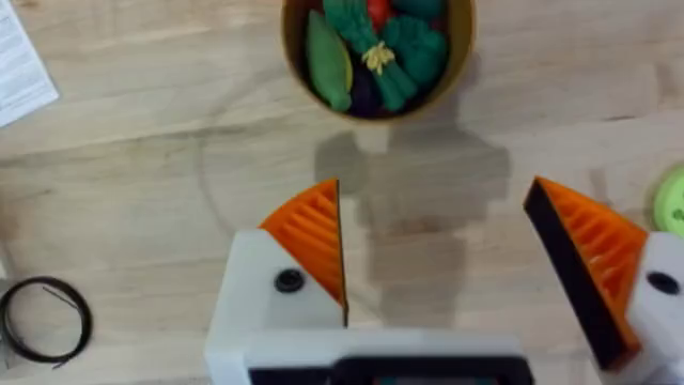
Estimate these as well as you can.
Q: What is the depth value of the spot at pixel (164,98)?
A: 430 millimeters
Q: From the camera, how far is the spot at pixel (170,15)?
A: 423 millimeters
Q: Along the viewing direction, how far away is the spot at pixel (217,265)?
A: 428 millimeters
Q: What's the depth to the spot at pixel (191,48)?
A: 422 millimeters
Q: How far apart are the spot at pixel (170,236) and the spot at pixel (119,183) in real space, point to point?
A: 93 millimeters
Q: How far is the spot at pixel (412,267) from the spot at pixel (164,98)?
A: 325 millimeters
